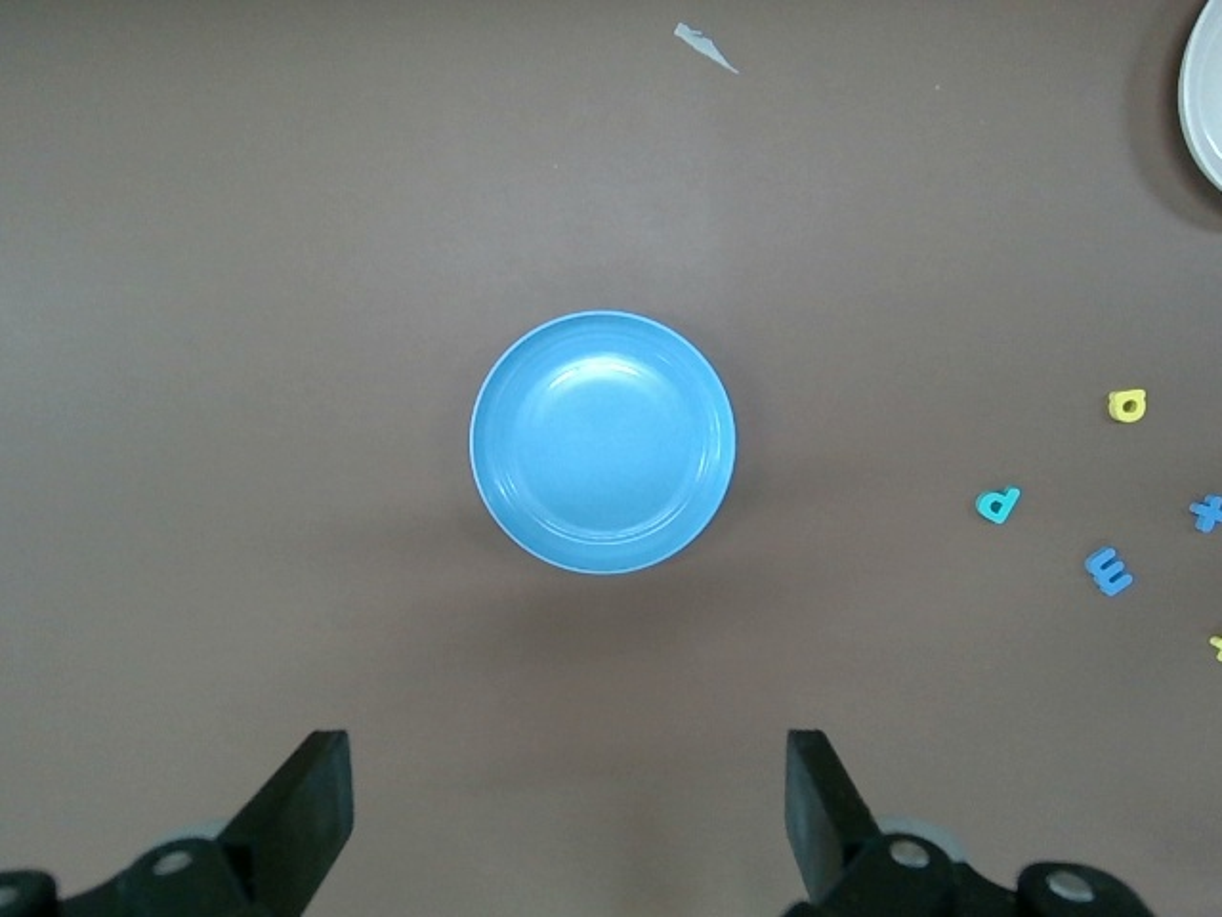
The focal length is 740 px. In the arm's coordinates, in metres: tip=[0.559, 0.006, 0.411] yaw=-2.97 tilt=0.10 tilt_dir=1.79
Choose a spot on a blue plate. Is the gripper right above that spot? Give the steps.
Blue plate: at (604, 419)
Where the gripper would land: (601, 447)
Gap right in the picture ≈ 0.003 m
Gap up in the picture ≈ 0.022 m
Picture right, in the arm's axes = (cos(yaw), sin(yaw)) = (cos(-2.97), sin(-2.97)) = (-0.985, -0.171)
Picture up, in the arm's axes = (-sin(yaw), cos(yaw)) = (0.171, -0.985)
Move = gap right * picture right + gap up * picture up = 0.003 * (-0.985, -0.171) + 0.022 * (0.171, -0.985) = (0.001, -0.022) m
Goal = tip + move = (0.559, 0.006) + (0.001, -0.022) = (0.560, -0.016) m
Distance to move = sqrt(0.001^2 + (-0.022)^2) = 0.022 m
Lined up (within 0.02 m)? 0.022 >= 0.02, so no
